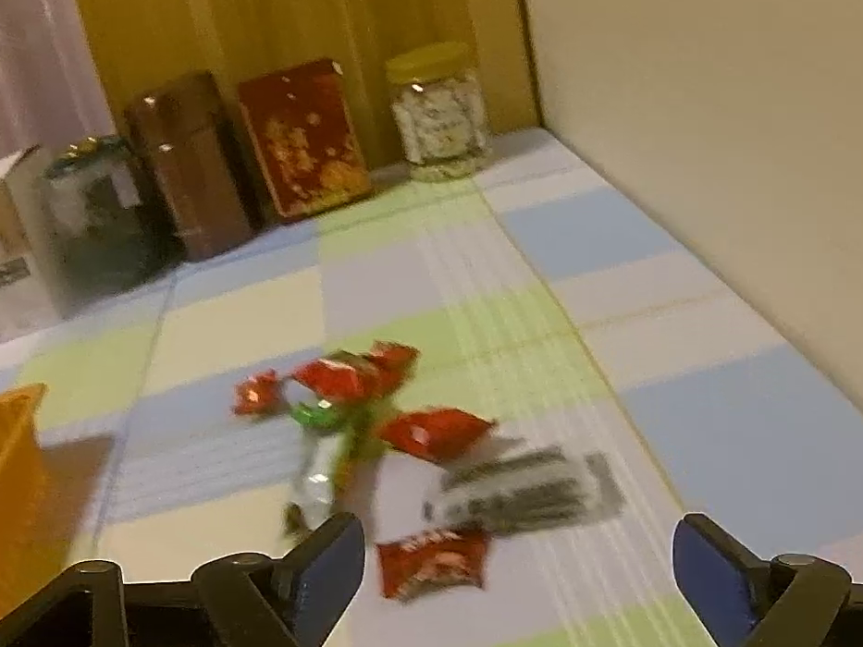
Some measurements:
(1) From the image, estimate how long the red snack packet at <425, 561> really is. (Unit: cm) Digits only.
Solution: 5.2
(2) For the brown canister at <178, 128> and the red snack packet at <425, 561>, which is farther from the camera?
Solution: brown canister
